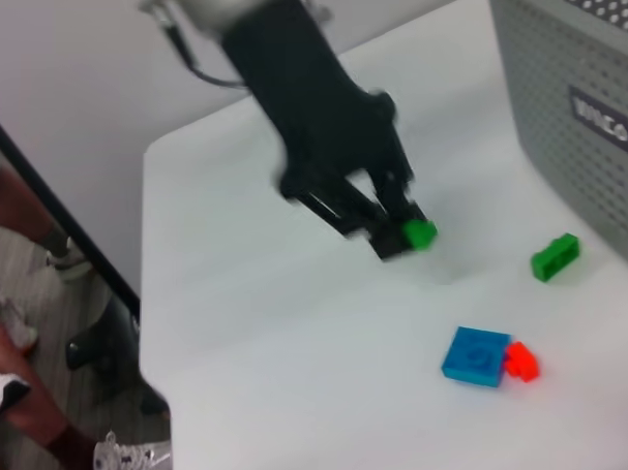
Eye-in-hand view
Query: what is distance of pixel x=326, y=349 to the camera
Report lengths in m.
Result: 0.417 meters.
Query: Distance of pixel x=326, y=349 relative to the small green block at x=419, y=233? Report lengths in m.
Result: Estimated: 0.101 meters.
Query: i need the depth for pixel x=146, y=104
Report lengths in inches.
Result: That's 29.8 inches.
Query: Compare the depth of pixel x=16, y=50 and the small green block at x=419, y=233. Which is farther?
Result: Looks like pixel x=16, y=50.
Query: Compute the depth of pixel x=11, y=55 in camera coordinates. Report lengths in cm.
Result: Maybe 69.1 centimeters.
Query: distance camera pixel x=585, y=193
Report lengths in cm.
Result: 37.9 centimeters or so.
